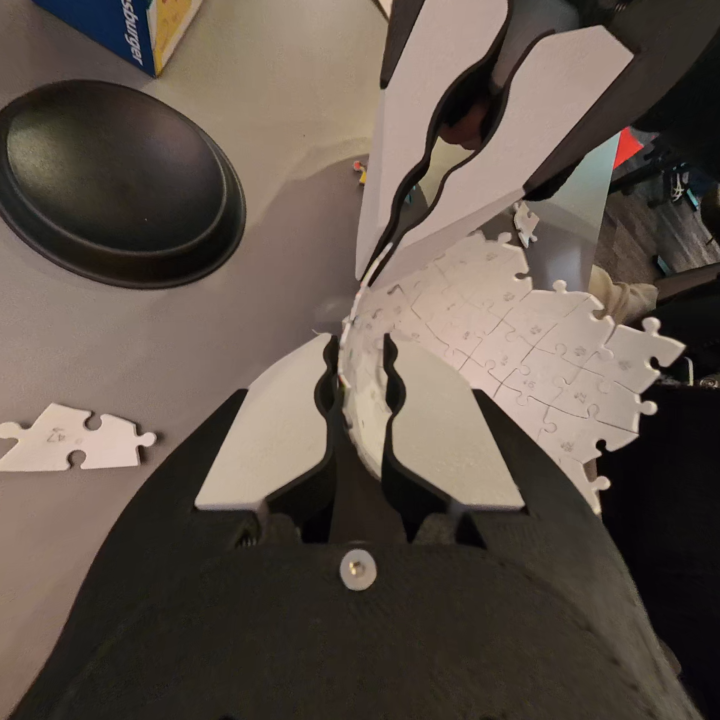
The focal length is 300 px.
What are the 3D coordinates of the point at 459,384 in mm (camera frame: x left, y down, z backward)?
(-31, 8, -95)

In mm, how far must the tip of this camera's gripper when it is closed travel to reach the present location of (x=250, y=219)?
85

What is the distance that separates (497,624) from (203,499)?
5.7cm

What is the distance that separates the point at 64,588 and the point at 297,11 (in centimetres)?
31.2

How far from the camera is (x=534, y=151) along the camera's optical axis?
97mm

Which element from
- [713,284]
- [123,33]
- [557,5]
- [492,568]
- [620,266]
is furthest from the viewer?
[620,266]

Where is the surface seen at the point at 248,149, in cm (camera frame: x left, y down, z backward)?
(5.9, -11.1, -16.0)

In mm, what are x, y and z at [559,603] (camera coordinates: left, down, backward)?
(-30, 37, -46)

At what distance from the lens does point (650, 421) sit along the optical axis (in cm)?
24.6

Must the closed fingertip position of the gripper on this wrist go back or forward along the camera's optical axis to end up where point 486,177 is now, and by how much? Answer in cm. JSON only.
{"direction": "back", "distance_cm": 4.0}

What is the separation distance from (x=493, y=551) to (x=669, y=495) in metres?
0.276

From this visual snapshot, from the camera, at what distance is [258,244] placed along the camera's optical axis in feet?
0.512

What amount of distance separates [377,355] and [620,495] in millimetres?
257

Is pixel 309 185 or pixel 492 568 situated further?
pixel 309 185

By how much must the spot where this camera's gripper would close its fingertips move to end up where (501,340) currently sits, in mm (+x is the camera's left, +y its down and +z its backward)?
(-81, -1, -30)

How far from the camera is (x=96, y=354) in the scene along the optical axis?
122 mm

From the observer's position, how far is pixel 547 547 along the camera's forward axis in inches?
2.19

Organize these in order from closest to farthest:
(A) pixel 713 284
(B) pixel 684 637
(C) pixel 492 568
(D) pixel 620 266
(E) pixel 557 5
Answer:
(C) pixel 492 568 < (E) pixel 557 5 < (B) pixel 684 637 < (A) pixel 713 284 < (D) pixel 620 266

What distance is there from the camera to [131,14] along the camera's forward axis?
0.120 meters

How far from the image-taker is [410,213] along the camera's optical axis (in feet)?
0.675

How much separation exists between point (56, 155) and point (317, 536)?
0.193m

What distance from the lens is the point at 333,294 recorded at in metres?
0.173

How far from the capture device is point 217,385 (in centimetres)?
14.0

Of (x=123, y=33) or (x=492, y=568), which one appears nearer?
(x=492, y=568)

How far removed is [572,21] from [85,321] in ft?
0.668

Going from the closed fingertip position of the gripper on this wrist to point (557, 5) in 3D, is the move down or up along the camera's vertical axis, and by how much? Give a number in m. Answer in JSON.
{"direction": "up", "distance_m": 0.104}
